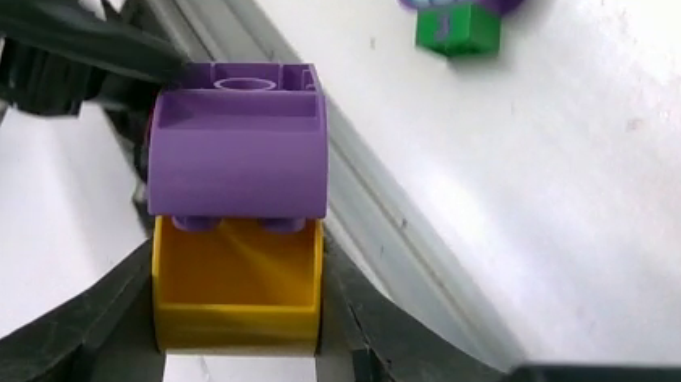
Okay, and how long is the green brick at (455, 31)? Estimated 4.3 centimeters.
